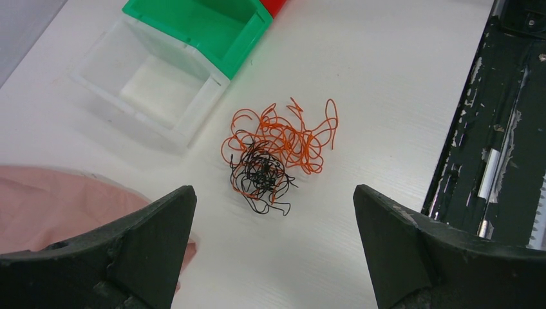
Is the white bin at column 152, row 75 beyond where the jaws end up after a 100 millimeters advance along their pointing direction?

yes

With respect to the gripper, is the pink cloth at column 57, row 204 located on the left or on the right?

left

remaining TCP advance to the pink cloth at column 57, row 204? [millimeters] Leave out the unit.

104

